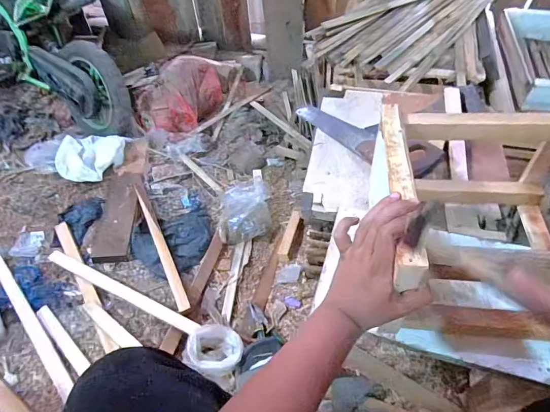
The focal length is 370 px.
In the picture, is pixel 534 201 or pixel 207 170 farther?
pixel 207 170

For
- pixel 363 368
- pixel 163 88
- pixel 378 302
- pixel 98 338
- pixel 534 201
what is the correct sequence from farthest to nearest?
pixel 163 88 > pixel 98 338 > pixel 363 368 > pixel 534 201 > pixel 378 302

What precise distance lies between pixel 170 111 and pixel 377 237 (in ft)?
3.958

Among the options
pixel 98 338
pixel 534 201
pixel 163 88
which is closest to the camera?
pixel 534 201

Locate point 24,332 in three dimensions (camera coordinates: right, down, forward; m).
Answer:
(-0.618, 0.311, 0.905)

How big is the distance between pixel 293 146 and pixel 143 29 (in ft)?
3.385

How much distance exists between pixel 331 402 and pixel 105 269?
0.684m

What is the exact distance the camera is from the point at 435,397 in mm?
742

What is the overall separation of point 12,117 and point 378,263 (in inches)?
68.98

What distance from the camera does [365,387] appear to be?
2.482 feet

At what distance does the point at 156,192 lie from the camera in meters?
1.256

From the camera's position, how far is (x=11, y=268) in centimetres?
102.1

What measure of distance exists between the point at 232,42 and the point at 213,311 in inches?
48.72

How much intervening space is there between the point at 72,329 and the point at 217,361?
393 mm

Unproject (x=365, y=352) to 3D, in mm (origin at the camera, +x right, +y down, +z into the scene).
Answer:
(201, 326, 817)

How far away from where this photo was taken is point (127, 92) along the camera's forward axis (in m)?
1.406

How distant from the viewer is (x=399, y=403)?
2.438ft

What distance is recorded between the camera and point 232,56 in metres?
1.678

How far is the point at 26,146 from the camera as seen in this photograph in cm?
147.1

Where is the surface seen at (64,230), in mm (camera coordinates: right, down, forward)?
(-645, 75, 1123)

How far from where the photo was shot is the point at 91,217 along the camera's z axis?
3.754ft

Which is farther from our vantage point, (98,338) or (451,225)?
(98,338)

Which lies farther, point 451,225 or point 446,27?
point 446,27
